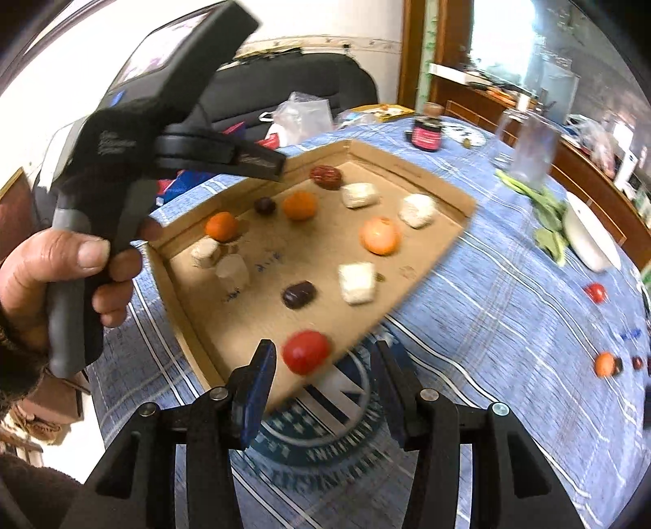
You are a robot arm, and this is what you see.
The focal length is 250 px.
Of pixel (193, 120) and pixel (349, 207), the camera is farther from pixel (193, 120).
Straight-line distance, pixel (389, 323) to pixel (193, 120): 42.0 inches.
Pixel (477, 147) lies at a distance from pixel (156, 305) of about 24.2 inches.
